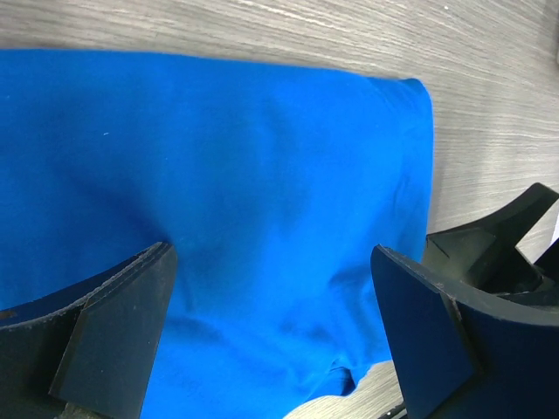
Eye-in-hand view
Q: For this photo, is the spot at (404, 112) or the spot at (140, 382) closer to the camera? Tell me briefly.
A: The nearer one is the spot at (140, 382).
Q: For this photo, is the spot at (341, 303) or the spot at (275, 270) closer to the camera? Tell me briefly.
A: The nearer one is the spot at (275, 270).
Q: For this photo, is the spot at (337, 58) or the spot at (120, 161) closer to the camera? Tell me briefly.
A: The nearer one is the spot at (120, 161).
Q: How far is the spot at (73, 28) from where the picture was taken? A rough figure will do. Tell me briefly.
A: Looks like 127 millimetres.
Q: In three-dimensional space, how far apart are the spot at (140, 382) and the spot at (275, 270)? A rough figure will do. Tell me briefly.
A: About 85 millimetres, straight-line.
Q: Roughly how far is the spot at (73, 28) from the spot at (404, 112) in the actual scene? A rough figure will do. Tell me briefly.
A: It's about 168 millimetres.
